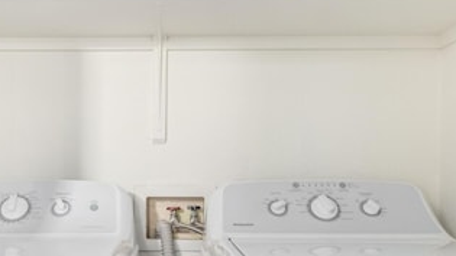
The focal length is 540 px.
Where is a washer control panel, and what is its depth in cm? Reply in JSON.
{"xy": [324, 208], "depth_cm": 136.0}
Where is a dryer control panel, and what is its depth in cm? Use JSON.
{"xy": [16, 208], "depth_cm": 137.7}
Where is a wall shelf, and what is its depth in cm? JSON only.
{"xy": [144, 15], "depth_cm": 138.0}
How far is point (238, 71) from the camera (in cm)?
156.2
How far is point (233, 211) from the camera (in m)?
1.37
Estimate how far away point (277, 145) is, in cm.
157.0
